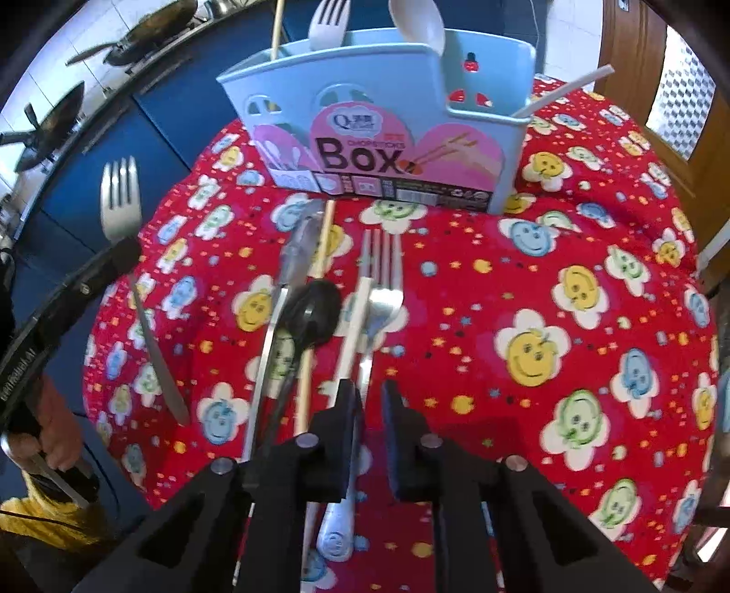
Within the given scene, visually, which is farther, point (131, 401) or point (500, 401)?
point (131, 401)

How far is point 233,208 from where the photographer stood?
0.704 ft

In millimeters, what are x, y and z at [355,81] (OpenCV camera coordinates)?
(-5, -116, 102)

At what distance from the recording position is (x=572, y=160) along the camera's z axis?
0.156m

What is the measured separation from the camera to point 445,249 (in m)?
0.153

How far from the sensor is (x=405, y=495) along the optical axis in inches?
2.65

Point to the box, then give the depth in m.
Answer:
(379,114), 0.118 m

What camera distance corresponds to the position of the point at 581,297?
0.401ft

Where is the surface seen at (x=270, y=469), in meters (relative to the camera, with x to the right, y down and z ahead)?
(-0.026, 0.041, 0.065)

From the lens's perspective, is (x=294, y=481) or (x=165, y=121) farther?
(x=165, y=121)

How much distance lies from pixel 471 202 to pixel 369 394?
13.2 centimetres

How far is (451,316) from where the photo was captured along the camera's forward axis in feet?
0.452

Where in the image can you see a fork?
[120, 201]

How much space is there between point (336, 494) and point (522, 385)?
98 mm

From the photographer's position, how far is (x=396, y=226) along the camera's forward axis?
0.167m

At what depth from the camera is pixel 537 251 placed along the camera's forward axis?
139 mm

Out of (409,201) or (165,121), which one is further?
(165,121)

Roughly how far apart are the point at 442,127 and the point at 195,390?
0.705 ft

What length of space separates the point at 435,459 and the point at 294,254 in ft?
0.462
